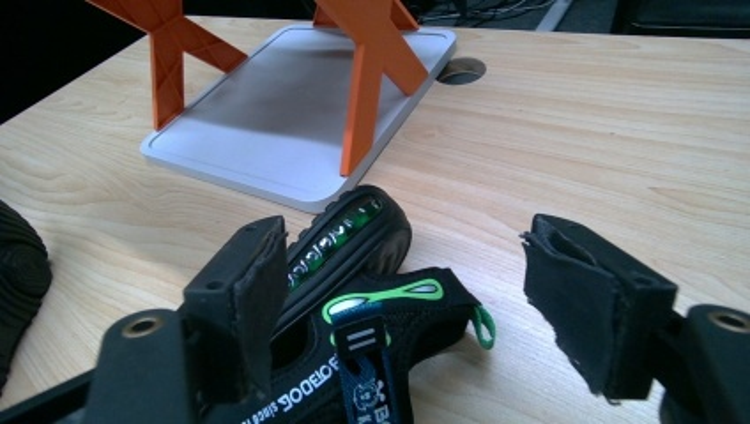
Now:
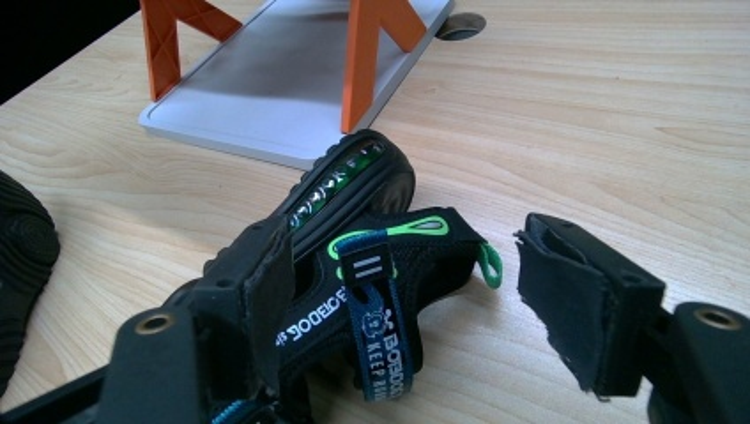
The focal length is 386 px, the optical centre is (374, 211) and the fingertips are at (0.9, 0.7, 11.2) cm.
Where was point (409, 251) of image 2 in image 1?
[403, 316]
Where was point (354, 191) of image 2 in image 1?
[351, 251]
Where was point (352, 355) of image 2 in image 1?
out of view
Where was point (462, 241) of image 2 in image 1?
[456, 305]
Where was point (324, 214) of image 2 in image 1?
[320, 275]
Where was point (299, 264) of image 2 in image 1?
[293, 326]
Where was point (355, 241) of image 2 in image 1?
[350, 313]
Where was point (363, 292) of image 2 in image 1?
[356, 363]
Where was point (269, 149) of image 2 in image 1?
[267, 187]
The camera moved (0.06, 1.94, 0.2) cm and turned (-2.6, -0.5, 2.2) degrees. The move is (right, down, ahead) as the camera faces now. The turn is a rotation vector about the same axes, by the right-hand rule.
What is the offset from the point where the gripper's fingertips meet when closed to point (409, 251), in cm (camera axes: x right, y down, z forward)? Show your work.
Same point in image 1: (403, 316)
Lens distortion: small
Corrected for the turn = (403, 316) rotated by (2.6, 0.5, -2.2) degrees = (410, 296)
Shift in y = 296 - 251 = 45 px
Pixels from centre = 296 - 211 = 85 px
Depth = (focal length * move down - pixels from centre * move ahead) / shift = (386 * 1.94 - 85 * 0.2) / 45 = (748.84 - 17) / 45 = 731.84 / 45 = 16.3 cm
Right of the camera = (x - centre x) * depth / focal length = (409 - 374) * 16.3 / 386 = 1.5 cm
Down from the camera = (y - centre y) * depth / focal length = (251 - 211) * 16.3 / 386 = 1.7 cm
Offset = (right, down, depth) - fingertips = (1.5, 1.7, 16.3) - (0.9, 0.7, 11.2) = (0.6, 1.0, 5.1) cm
Would the fingertips close on that exact spot? no
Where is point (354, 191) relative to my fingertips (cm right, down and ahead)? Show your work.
Same point in image 1: (351, 251)
Lens distortion: small
Corrected for the turn = (351, 251) rotated by (2.6, 0.5, -2.2) degrees = (356, 234)
Shift in y = 234 - 191 = 43 px
Pixels from centre = 234 - 211 = 23 px
Depth = (focal length * move down - pixels from centre * move ahead) / shift = (386 * 1.94 - 23 * 0.2) / 43 = (748.84 - 4.6) / 43 = 744.24 / 43 = 17.3 cm
Right of the camera = (x - centre x) * depth / focal length = (354 - 374) * 17.3 / 386 = -0.9 cm
Down from the camera = (y - centre y) * depth / focal length = (191 - 211) * 17.3 / 386 = -0.9 cm
Offset = (right, down, depth) - fingertips = (-0.9, -0.9, 17.3) - (0.9, 0.7, 11.2) = (-1.8, -1.6, 6.1) cm
Would the fingertips close on that exact spot? no
